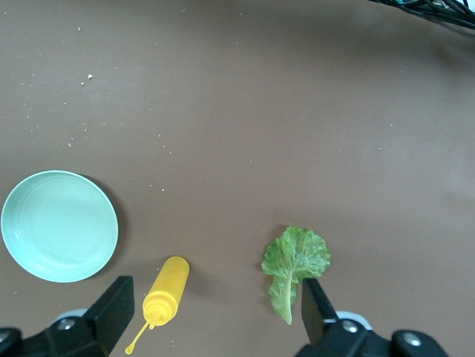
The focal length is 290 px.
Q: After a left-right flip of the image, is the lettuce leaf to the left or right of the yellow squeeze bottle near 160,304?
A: left
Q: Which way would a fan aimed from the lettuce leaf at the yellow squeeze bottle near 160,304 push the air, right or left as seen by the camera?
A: left
